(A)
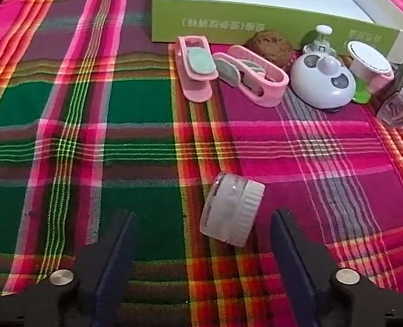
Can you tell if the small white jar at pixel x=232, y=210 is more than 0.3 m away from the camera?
No
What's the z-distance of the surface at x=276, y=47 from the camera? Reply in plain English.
Around 0.194 m.
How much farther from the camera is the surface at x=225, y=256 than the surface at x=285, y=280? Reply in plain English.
Depth difference is 0.032 m.
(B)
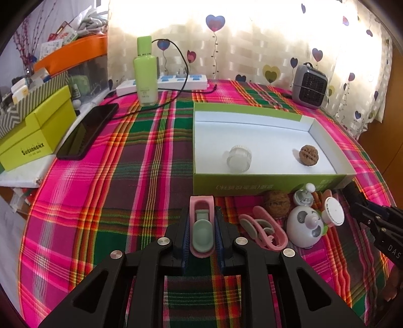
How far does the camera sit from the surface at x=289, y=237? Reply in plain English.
0.125 m from the camera.
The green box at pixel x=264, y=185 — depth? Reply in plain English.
About 0.143 m from the camera.
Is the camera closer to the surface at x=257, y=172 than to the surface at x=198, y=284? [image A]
No
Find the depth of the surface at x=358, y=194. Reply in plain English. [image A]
Roughly 0.152 m from the viewpoint.
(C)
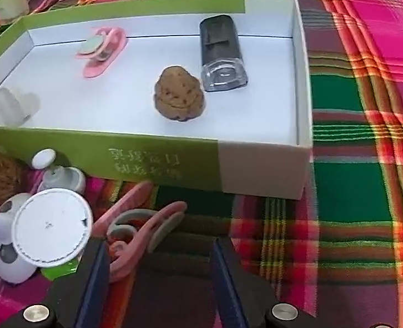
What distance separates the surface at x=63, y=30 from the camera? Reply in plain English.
That's 0.267 m.
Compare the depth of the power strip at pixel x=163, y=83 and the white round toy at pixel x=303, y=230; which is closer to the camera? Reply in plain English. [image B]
The nearer one is the white round toy.
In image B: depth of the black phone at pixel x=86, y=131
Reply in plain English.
0.218 m from the camera.
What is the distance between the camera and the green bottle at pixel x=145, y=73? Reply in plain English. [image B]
Roughly 0.244 m.
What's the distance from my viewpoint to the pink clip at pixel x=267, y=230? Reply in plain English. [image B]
Somewhere near 0.121 m.
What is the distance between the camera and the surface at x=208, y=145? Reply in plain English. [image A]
Maybe 0.164 m.
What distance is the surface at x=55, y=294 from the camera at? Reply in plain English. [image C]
0.082 m or so.
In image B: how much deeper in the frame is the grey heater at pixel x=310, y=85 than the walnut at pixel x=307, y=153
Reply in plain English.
Around 0.138 m, I think.
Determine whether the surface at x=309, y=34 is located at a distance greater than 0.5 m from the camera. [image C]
No
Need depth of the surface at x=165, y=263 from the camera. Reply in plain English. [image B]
Maybe 0.066 m.
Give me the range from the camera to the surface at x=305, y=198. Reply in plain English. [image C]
Approximately 0.154 m.
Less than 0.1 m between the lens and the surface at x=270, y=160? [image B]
No
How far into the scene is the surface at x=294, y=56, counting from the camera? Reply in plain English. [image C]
Approximately 0.224 m.
